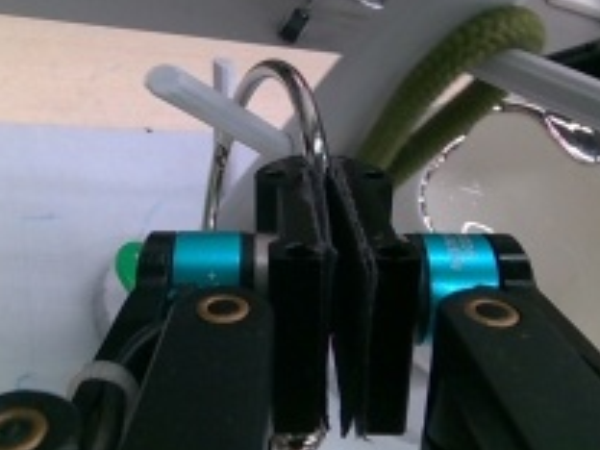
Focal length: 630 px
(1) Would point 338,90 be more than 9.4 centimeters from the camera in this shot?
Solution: yes
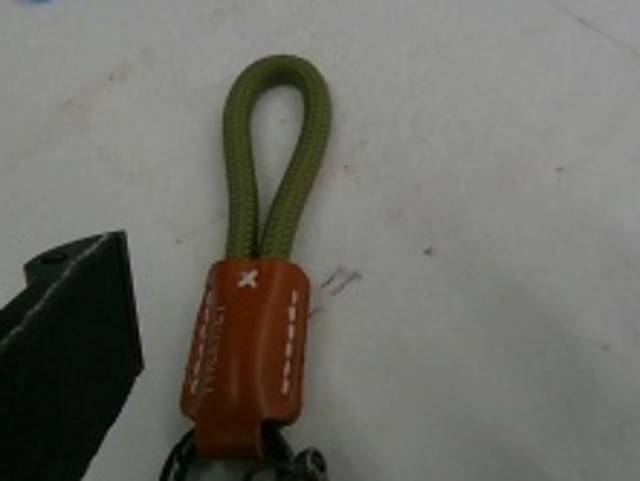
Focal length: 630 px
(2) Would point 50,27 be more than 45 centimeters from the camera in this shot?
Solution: no
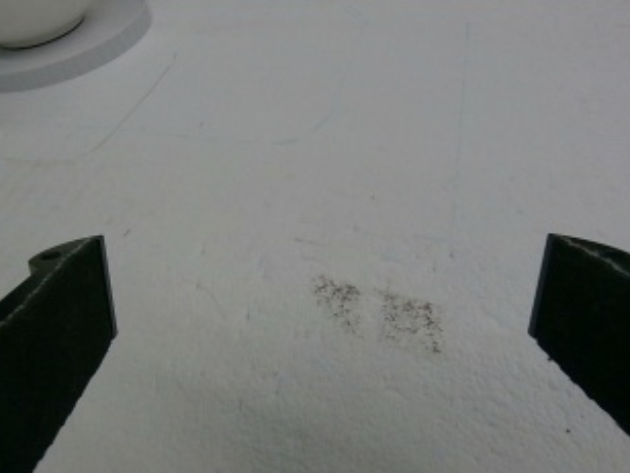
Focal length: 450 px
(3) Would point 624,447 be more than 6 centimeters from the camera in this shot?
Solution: yes
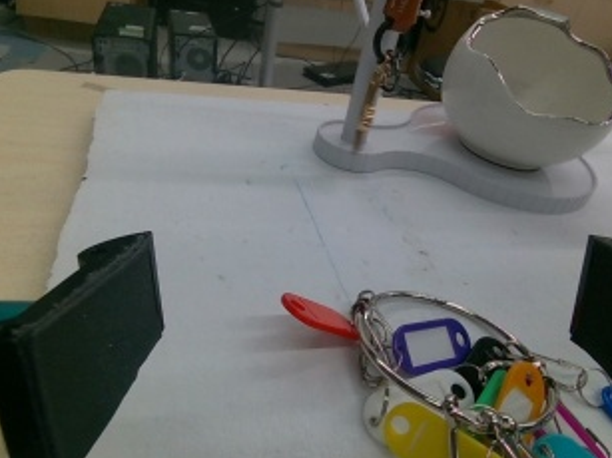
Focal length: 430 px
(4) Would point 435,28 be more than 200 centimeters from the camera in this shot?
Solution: yes
